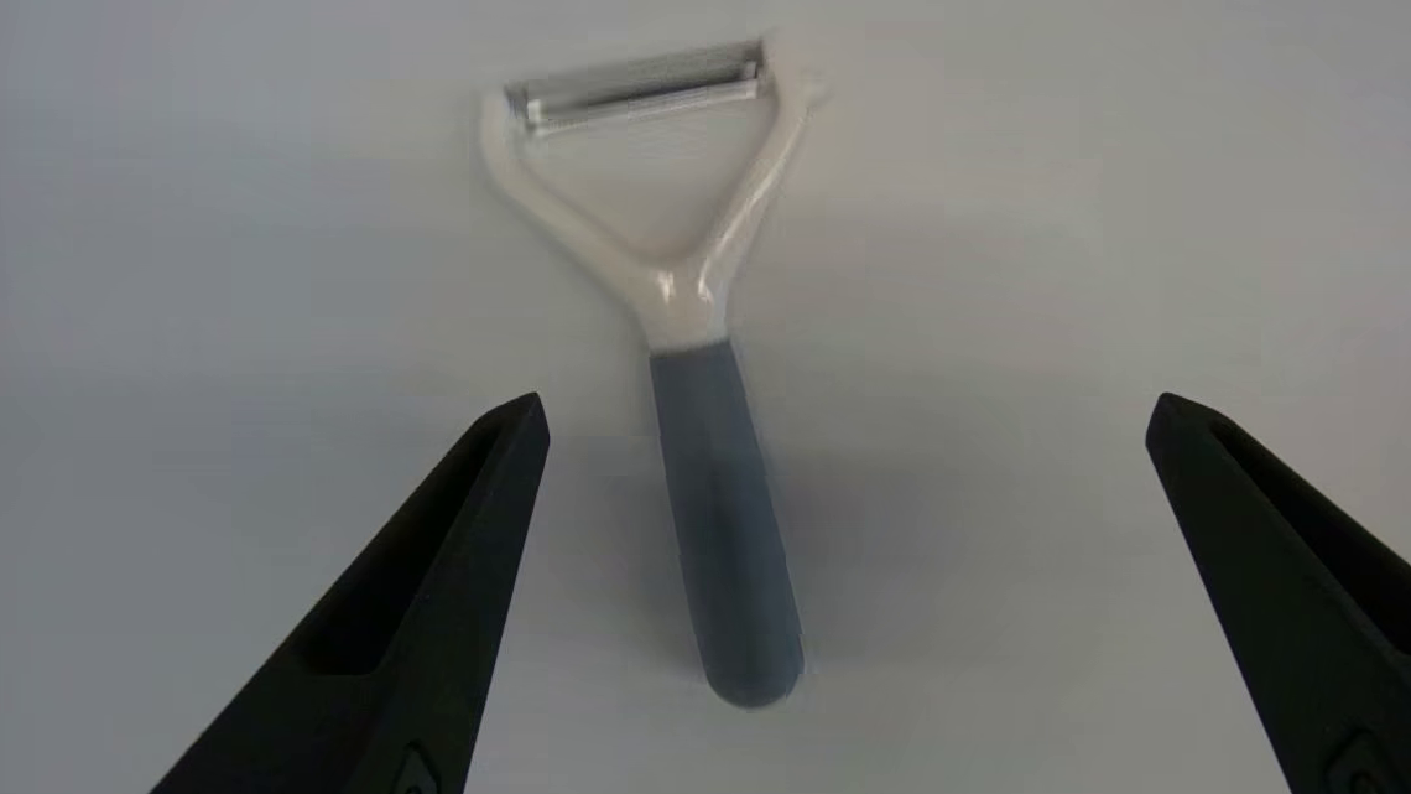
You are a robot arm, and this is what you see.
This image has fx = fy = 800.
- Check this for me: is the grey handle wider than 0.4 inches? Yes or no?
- Yes
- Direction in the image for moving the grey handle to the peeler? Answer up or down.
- Up
